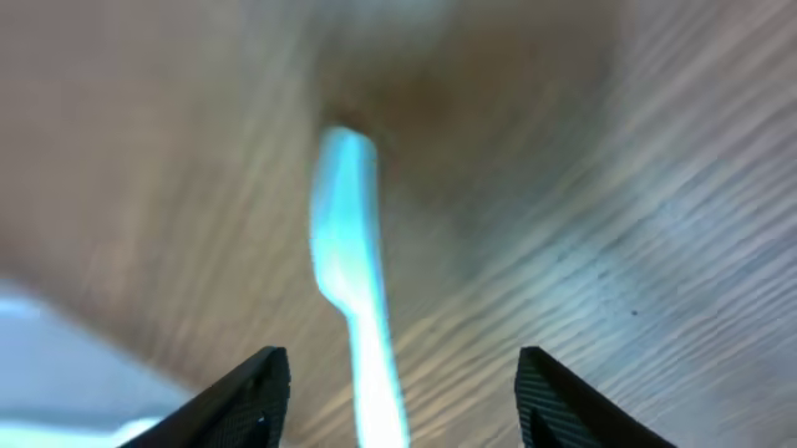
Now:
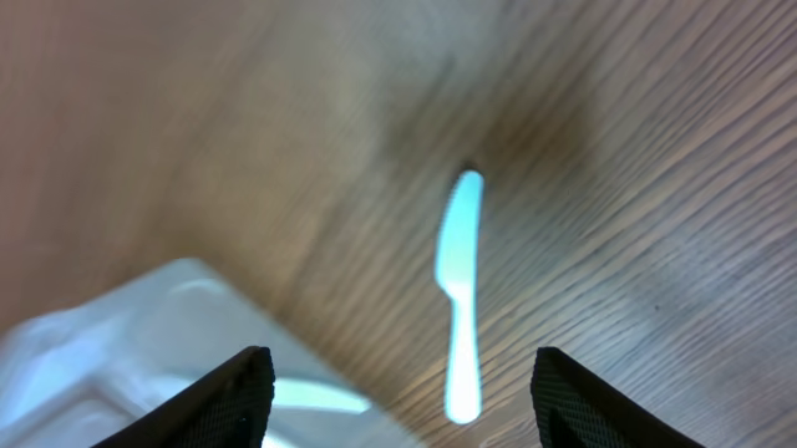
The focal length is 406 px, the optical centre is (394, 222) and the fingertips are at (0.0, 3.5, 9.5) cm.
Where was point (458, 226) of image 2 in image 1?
[345, 216]
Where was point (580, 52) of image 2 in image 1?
out of view
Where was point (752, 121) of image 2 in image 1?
out of view
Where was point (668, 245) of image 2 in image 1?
[652, 229]
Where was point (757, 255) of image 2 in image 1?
[779, 240]
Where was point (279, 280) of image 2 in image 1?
[112, 298]
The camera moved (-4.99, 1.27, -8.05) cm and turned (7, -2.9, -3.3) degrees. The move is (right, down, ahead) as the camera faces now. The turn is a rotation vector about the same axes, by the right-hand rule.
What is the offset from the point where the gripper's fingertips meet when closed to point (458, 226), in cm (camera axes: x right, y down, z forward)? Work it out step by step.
Same point in image 1: (345, 216)
Lens distortion: small
Corrected for the turn = (345, 216) rotated by (-7, 2.9, 3.3) degrees = (365, 263)
Parallax in x = 365 - 458 = -93 px
Pixels from centre = 365 - 394 = -29 px
Depth = (focal length · move right - pixels from centre · move ahead) / parallax = (406 · (-4.99) - (-29) · (-8.05)) / (-93) = (-2025.94 - 233.45) / (-93) = -2259.39 / (-93) = 24.3 cm
Right of the camera = (x - centre x) · depth / focal length = (458 - 394) · 24.3 / 406 = 3.8 cm
Down from the camera = (y - centre y) · depth / focal length = (226 - 222) · 24.3 / 406 = 0.2 cm
From the fingertips = (right, down, depth) - fingertips = (3.8, 0.2, 24.3) - (0.0, 3.5, 9.5) = (3.8, -3.3, 14.8) cm
Would closing now pinch that exact spot? no
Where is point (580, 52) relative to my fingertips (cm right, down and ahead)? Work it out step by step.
Same point in image 1: out of view, so can't triangulate
Estimated depth ≈ 19.9 cm
Right of the camera = (x - centre x) · depth / focal length = (580 - 394) · 19.9 / 406 = 9.1 cm
Down from the camera = (y - centre y) · depth / focal length = (52 - 222) · 19.9 / 406 = -8.3 cm
From the fingertips = (right, down, depth) - fingertips = (9.1, -8.3, 19.9) - (0.0, 3.5, 9.5) = (9.1, -11.8, 10.4) cm
Would closing now pinch that exact spot? no
